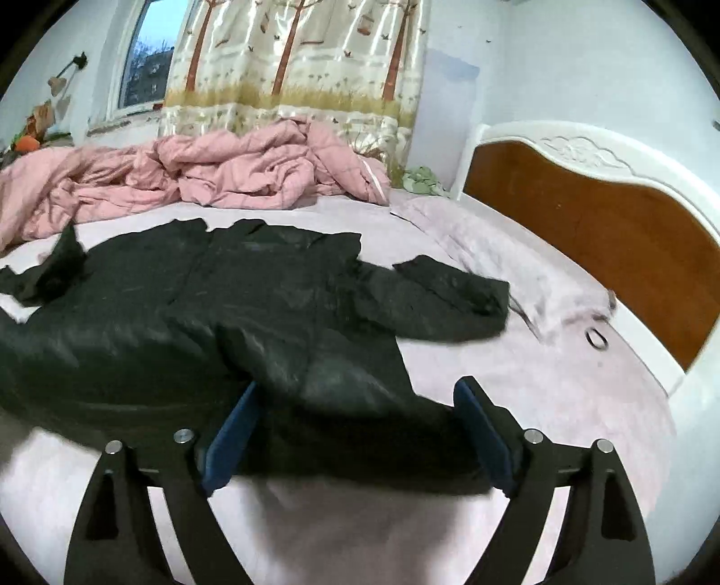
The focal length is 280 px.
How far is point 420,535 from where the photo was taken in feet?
0.48

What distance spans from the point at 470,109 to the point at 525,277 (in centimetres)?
119.6

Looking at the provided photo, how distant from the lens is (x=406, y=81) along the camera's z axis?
0.92 m

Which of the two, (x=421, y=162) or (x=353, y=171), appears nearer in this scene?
(x=353, y=171)

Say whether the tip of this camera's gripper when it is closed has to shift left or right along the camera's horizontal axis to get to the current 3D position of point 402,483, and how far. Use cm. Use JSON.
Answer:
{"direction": "right", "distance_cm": 3.3}

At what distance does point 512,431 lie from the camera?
72 millimetres

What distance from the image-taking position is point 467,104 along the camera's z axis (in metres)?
1.09

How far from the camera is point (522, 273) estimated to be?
471 millimetres

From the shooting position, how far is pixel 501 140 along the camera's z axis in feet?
3.16

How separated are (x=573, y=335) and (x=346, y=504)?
0.50 meters

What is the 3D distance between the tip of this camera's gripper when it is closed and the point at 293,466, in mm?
116

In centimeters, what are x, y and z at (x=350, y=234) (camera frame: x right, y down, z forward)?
(-1.8, -13.0, 50.8)

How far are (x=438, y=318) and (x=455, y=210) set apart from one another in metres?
0.46

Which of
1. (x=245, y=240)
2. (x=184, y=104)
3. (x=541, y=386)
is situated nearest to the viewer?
(x=541, y=386)

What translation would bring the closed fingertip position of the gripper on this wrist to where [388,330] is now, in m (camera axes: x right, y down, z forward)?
(0.034, -0.003, 0.212)

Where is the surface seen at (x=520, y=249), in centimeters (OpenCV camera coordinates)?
(34.0, -11.6, 50.8)

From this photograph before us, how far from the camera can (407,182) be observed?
1246 millimetres

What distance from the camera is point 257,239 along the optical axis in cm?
45.9

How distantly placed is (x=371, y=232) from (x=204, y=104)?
107.1cm

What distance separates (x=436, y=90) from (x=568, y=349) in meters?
1.32

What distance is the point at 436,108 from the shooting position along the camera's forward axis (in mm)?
1096

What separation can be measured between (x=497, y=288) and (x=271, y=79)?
1291 mm

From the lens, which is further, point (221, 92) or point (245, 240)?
point (221, 92)

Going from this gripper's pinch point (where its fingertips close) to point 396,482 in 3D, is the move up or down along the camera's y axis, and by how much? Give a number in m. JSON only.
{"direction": "down", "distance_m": 0.106}

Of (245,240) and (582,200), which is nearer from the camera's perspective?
(245,240)

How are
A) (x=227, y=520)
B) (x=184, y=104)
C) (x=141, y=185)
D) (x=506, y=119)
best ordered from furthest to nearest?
(x=506, y=119) > (x=184, y=104) > (x=141, y=185) > (x=227, y=520)

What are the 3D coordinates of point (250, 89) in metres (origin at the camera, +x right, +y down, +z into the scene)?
(-0.491, -0.960, 0.888)
